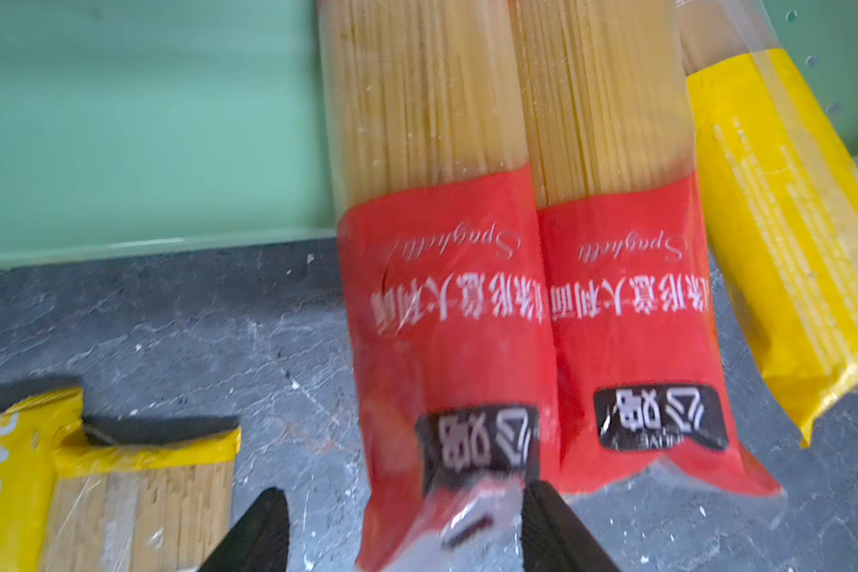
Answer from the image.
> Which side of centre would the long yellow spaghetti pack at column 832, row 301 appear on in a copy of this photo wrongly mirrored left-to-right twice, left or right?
right
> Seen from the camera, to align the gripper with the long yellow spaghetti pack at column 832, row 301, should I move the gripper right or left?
right
